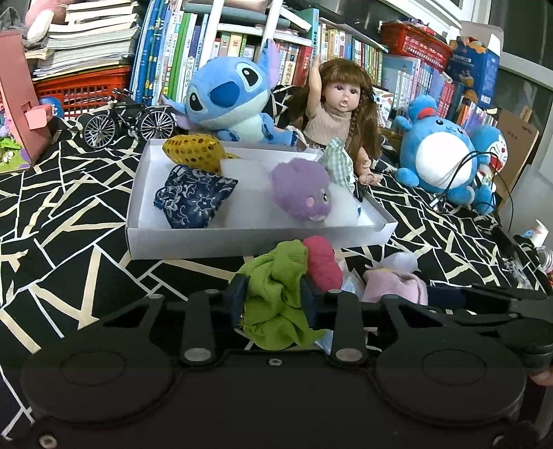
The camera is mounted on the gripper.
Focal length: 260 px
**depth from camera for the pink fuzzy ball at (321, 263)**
6.8 inches

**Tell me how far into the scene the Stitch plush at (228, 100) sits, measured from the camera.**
14.3 inches

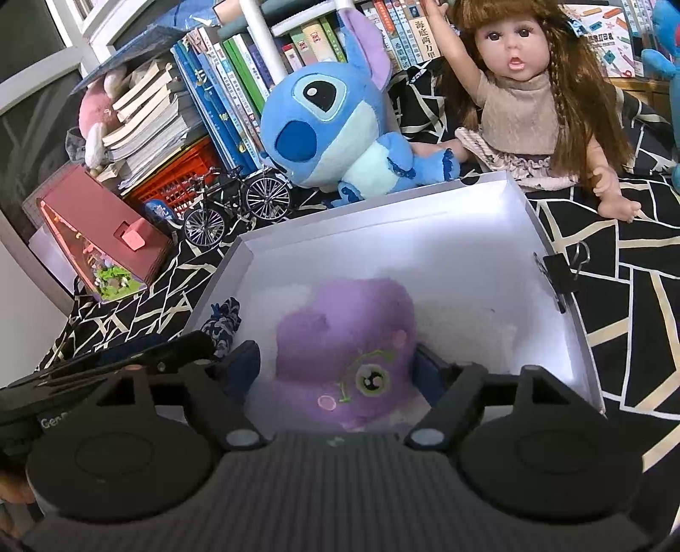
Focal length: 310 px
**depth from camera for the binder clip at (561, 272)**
6.2 inches

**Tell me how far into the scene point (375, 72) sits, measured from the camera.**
10.7 inches

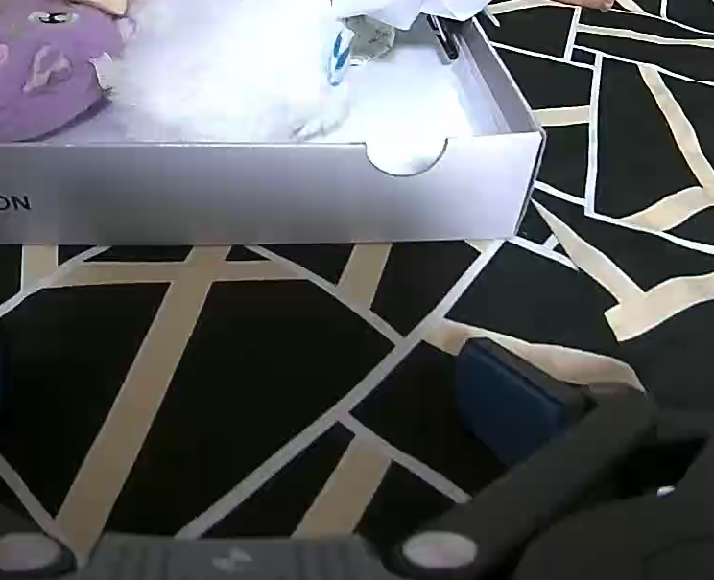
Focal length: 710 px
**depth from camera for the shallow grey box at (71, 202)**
6.5 inches

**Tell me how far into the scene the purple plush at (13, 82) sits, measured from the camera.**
6.9 inches

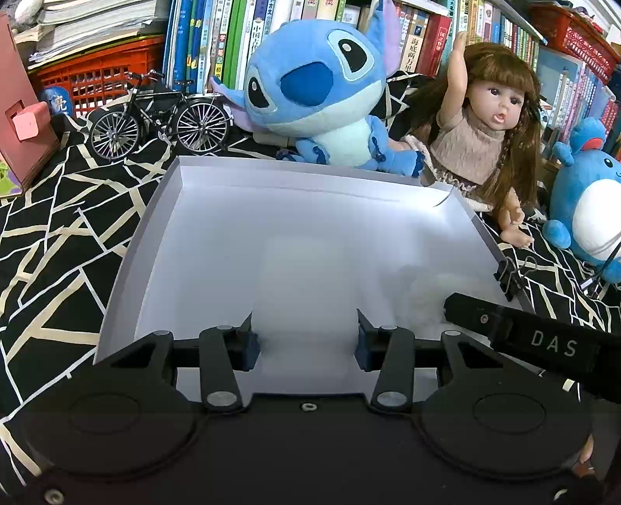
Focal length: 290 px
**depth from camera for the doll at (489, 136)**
11.0 inches

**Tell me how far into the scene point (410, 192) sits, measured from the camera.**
11.4 inches

